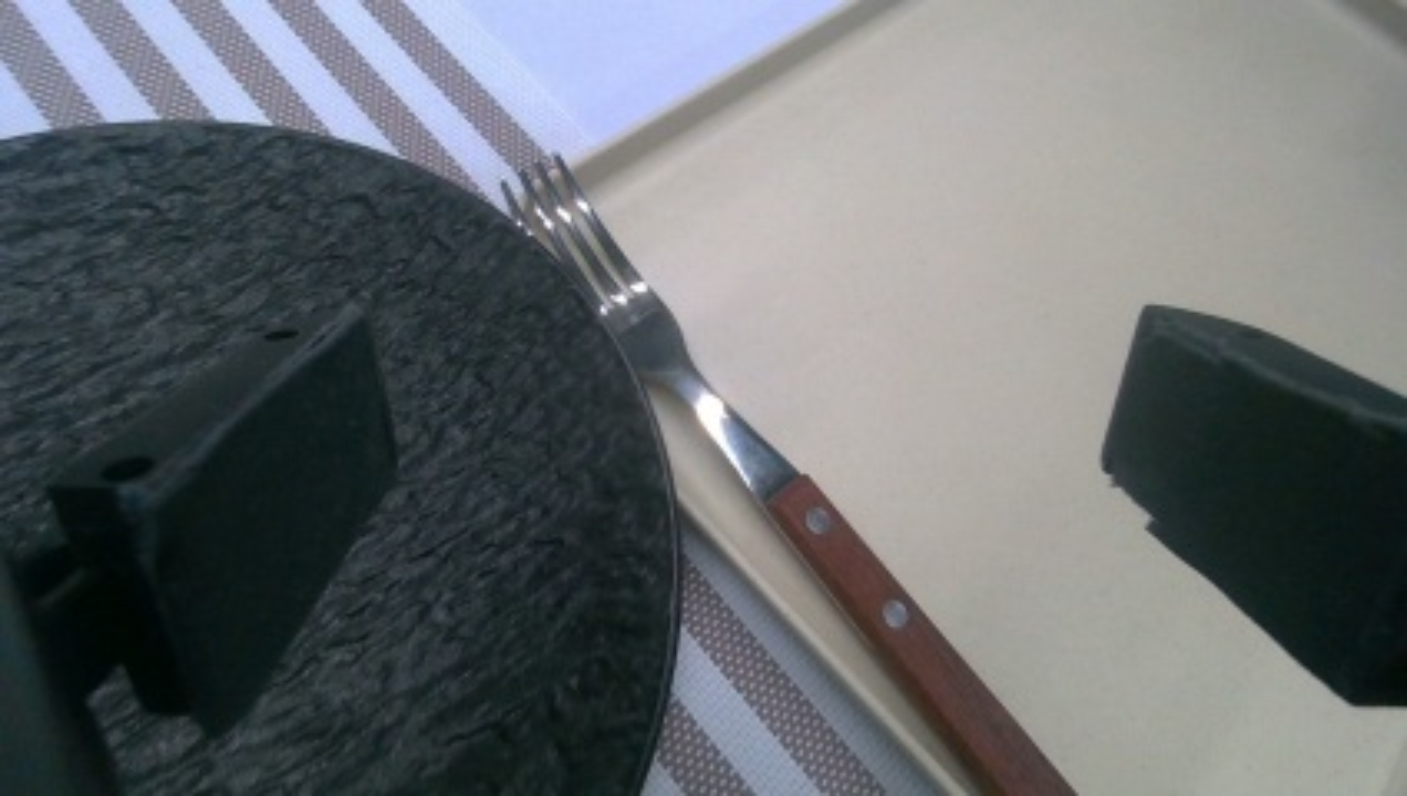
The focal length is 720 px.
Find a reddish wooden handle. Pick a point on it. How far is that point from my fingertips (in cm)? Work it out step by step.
Where the fingertips would meet: pixel (735, 367), depth ≈ 10.8 cm
Reddish wooden handle: pixel (970, 721), depth ≈ 15.6 cm
Ahead = object depth − fingertip depth = 15.6 − 10.8 = 4.8 cm
Right of the fingertips ≈ 5.4 cm
Down from the fingertips ≈ 7.5 cm
Distance = √(ahead² + right² + down²) = √(4.8² + 5.4² + 7.5²) = 10.4 cm
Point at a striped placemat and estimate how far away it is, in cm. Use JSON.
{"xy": [389, 74], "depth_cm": 21.4}
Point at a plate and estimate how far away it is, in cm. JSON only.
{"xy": [476, 668], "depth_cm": 14.3}
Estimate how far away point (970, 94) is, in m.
0.25
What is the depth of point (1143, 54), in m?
0.28
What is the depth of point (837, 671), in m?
0.15
